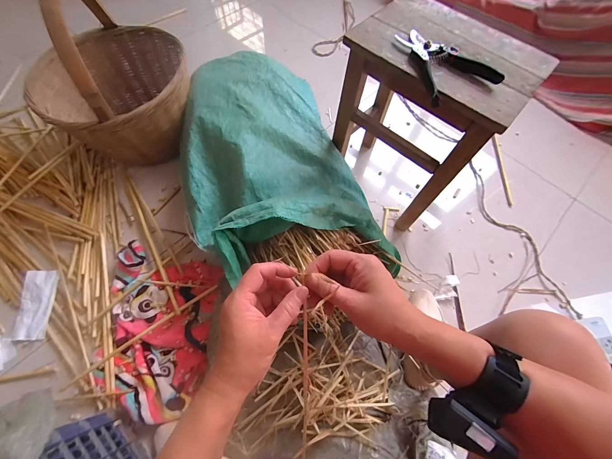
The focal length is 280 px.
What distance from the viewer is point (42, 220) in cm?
82.5

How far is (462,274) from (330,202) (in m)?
0.52

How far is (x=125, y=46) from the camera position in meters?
0.90

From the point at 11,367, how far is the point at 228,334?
82.3 centimetres

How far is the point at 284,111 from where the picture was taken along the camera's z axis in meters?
0.77

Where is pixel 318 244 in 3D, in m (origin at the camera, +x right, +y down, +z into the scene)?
(0.026, 0.033, 0.595)

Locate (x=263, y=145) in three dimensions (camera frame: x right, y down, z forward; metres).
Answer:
(-0.108, -0.217, 0.714)

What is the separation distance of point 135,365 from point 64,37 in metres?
0.75

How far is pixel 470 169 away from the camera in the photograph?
0.98m

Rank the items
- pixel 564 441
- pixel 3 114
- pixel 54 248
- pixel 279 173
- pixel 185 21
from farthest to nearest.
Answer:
pixel 185 21 > pixel 3 114 > pixel 54 248 > pixel 279 173 > pixel 564 441

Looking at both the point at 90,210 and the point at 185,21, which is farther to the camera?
the point at 185,21

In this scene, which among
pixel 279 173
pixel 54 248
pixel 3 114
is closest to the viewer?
pixel 279 173

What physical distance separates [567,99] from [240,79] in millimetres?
1360

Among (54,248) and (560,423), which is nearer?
(560,423)

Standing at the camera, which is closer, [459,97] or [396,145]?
[459,97]

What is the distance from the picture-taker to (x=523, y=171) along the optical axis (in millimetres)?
1096

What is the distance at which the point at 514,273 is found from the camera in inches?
32.58

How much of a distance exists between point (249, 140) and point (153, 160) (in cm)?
41.1

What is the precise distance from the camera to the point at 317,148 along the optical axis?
29.53 inches

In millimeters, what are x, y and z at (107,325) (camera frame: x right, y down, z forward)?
(-513, 250, 715)

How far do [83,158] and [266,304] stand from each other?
96.9 cm

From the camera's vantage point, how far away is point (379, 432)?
0.59 meters

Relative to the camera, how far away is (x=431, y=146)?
1.15 m
